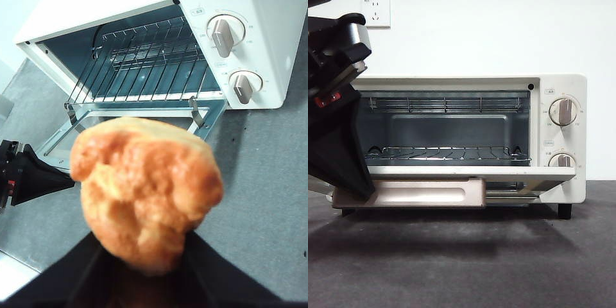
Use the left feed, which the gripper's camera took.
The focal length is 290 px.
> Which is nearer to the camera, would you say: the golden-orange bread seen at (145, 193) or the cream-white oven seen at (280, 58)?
the golden-orange bread
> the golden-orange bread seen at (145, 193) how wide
4.5 cm
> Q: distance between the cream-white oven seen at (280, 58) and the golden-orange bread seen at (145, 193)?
29.6 cm
